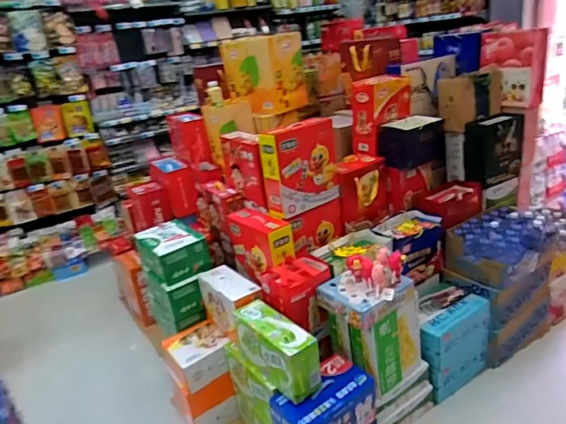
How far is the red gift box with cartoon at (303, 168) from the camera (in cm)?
179.8
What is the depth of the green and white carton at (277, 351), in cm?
156.8
